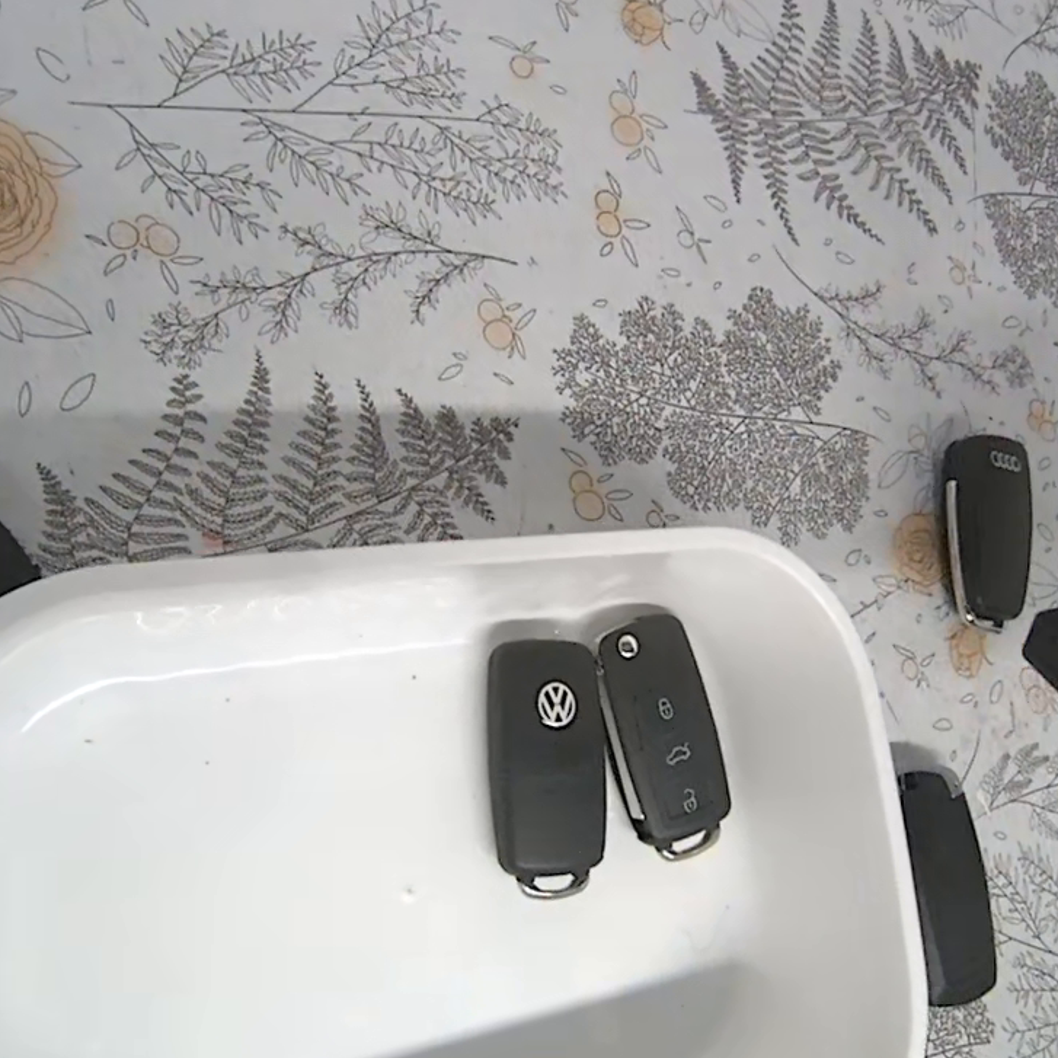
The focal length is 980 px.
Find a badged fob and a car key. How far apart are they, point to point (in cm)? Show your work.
Badged fob: pixel (537, 680), depth ~ 28.5 cm
Car key: pixel (654, 691), depth ~ 30.1 cm
Difference in the image plane ~ 3.7 cm
Depth difference = 30.1 - 28.5 = 1.6 cm
Straight-line distance = sqrt(difference in the image plane**2 + depth difference**2) = sqrt(3.7**2 + 1.6**2) = 4.0 cm
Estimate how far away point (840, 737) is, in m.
0.282
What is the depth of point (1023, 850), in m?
0.374
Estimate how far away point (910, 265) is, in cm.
40.1
